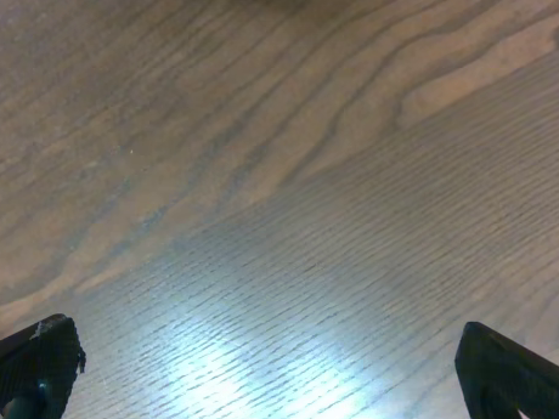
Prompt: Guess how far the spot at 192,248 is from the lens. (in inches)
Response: 9.5

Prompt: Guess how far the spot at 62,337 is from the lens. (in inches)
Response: 3.4

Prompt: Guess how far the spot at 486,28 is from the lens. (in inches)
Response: 9.1

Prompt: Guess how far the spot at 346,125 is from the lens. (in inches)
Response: 9.2

